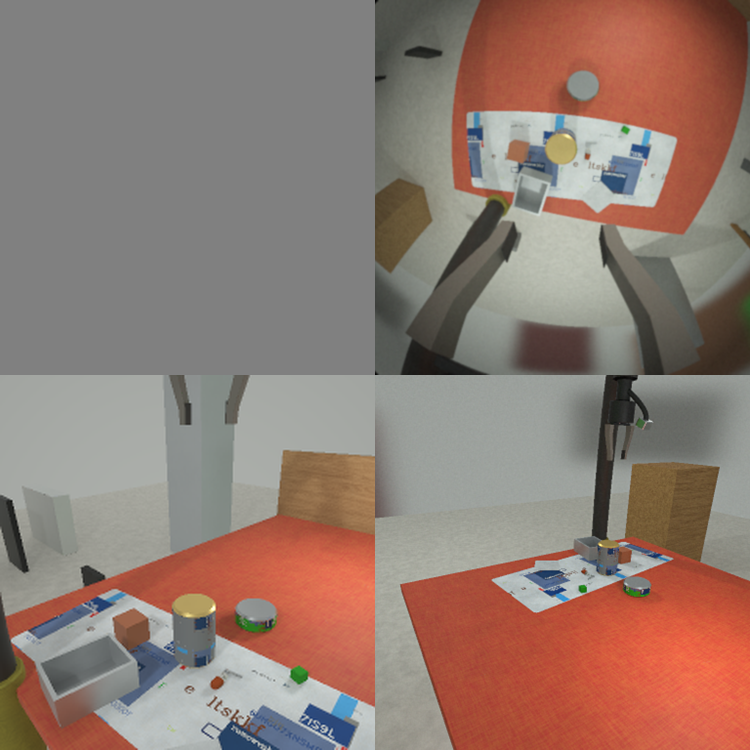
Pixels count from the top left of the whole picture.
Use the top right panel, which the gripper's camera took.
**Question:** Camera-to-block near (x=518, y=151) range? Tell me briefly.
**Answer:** Approximately 0.436 meters.

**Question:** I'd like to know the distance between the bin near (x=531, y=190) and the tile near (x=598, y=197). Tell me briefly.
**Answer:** Straight line: 0.225 meters.

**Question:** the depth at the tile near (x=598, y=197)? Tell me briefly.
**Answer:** 0.544 meters, roughly.

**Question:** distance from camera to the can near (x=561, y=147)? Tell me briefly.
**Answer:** Approximately 0.364 meters.

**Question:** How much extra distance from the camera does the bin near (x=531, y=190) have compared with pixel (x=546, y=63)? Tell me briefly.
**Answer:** Depth difference is 0.182 meters.

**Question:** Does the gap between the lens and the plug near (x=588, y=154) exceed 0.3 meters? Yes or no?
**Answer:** yes

